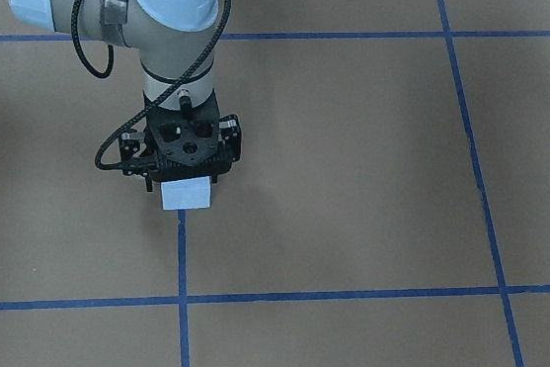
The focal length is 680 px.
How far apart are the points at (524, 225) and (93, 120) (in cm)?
59.4
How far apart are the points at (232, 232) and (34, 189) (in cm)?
26.4
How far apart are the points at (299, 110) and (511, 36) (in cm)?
35.6
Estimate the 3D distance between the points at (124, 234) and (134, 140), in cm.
14.1
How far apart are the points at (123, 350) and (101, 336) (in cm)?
3.2
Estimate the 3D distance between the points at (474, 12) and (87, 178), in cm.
63.6
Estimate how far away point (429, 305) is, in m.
0.85
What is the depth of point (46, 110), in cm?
93.2
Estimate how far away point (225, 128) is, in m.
0.80
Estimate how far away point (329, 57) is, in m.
1.00
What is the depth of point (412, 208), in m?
0.90
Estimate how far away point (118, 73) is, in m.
0.97
